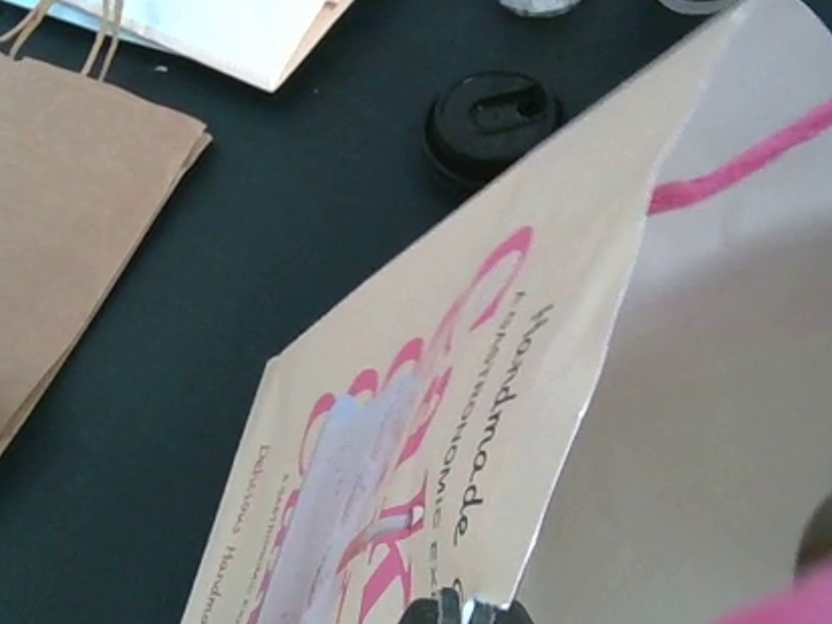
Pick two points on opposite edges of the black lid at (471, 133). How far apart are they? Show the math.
True size ~ 7.6 cm
Edge pixels: (434, 162), (537, 82)
Apparent size = sqrt((537 - 434)**2 + (162 - 82)**2) = 130 px
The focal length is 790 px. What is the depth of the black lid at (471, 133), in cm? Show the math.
Distance from the camera = focal length * true size / apparent size = 790 * 7.6 / 130 = 46.2 cm
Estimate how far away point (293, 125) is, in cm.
49.6
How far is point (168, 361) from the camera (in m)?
0.433
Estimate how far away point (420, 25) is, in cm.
52.5
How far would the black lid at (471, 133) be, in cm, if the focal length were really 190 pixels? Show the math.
Distance from the camera = focal length * true size / apparent size = 190 * 7.6 / 130 = 11.1 cm
